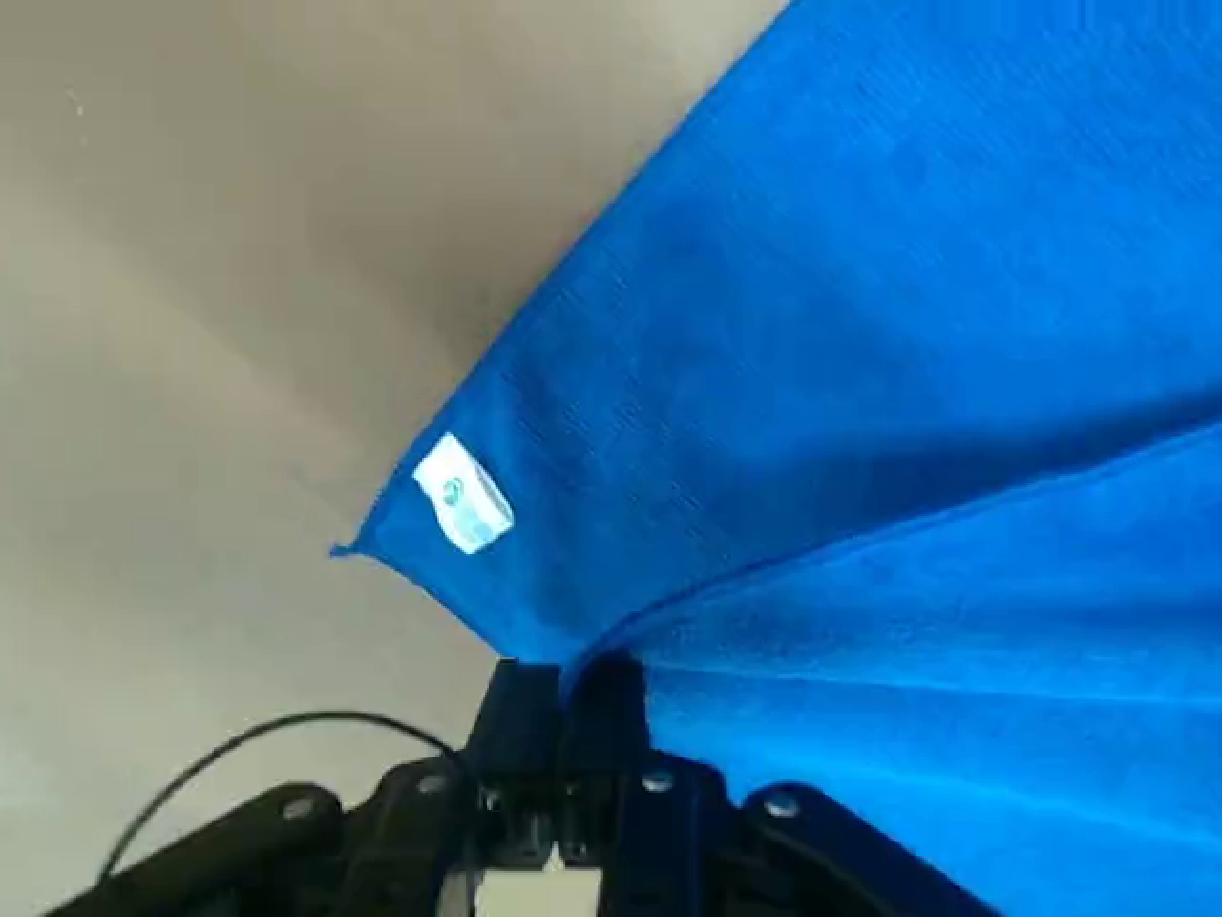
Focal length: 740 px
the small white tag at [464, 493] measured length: 3.5 cm
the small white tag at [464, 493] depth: 23.8 cm
